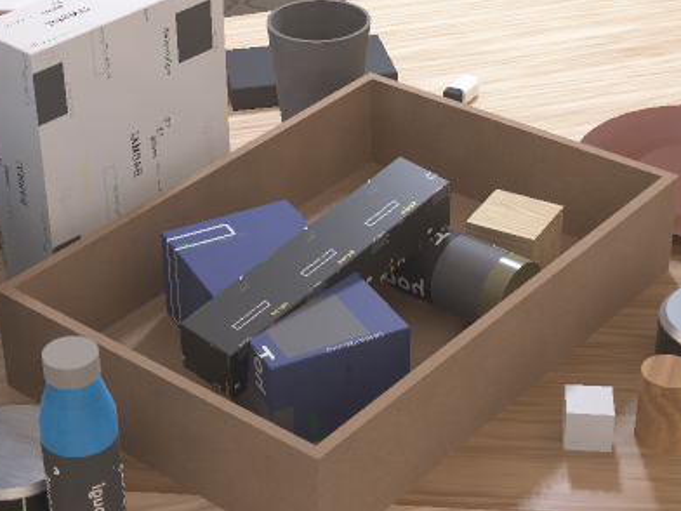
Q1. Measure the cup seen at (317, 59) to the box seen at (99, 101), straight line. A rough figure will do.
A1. About 9 inches

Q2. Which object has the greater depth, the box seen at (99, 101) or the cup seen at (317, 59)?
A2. The cup

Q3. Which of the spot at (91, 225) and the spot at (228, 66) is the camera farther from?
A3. The spot at (228, 66)

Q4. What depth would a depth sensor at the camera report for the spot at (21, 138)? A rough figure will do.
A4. About 41 inches

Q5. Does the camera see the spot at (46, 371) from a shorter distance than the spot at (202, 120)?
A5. Yes

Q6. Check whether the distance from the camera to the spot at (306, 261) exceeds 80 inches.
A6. No

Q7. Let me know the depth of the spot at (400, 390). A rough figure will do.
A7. About 36 inches

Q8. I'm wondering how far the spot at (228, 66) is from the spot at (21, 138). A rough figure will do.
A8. About 15 inches

